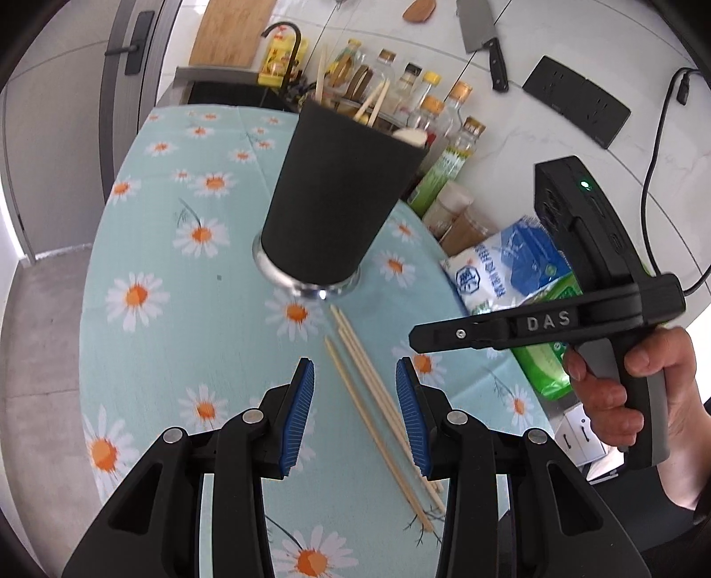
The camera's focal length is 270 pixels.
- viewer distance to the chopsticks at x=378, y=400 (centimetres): 22.0
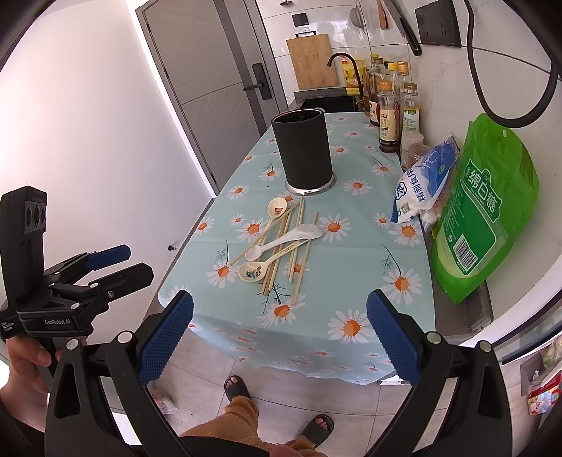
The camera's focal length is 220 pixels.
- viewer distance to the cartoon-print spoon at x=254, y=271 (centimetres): 35.1
